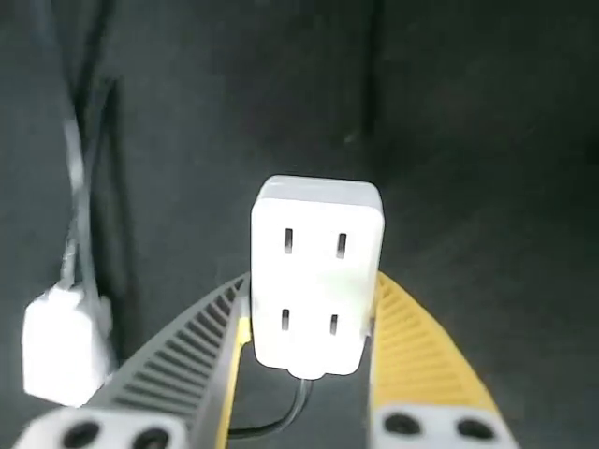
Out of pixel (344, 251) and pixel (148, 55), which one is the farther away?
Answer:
pixel (148, 55)
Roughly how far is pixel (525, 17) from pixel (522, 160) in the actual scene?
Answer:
1.7 inches
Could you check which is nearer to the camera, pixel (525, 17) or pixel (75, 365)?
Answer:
pixel (525, 17)
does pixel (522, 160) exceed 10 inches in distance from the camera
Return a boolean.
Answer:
false
